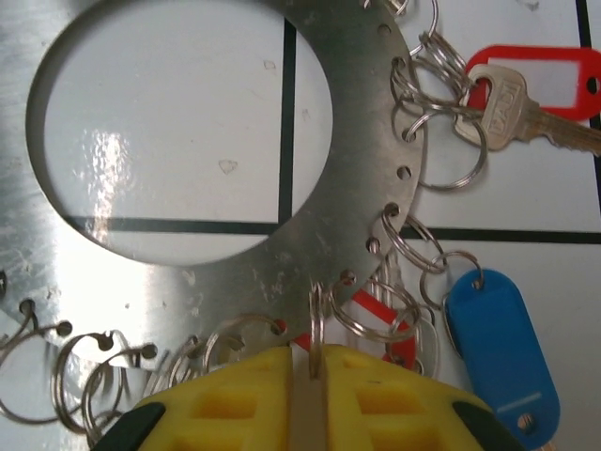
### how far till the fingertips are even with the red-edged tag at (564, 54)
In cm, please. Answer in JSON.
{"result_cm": 6.8}

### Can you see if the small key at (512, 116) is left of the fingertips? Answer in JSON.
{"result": false}

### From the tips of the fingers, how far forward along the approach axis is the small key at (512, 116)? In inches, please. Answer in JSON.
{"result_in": 2.1}

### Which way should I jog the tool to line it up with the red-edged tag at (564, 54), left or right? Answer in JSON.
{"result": "right"}

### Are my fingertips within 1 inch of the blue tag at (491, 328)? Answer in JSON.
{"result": false}

